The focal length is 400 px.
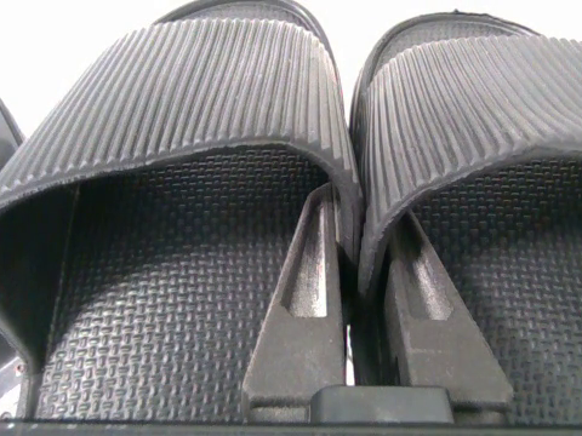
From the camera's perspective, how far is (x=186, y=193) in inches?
5.13

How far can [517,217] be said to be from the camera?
116 mm

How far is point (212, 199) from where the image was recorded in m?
0.130

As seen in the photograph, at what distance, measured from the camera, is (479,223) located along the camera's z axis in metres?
0.111

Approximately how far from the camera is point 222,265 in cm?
12.0

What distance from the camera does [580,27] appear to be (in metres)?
0.346

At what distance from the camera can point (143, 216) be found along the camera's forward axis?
0.127 metres

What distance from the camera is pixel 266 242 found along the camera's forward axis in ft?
0.402

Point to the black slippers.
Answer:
(220, 145)
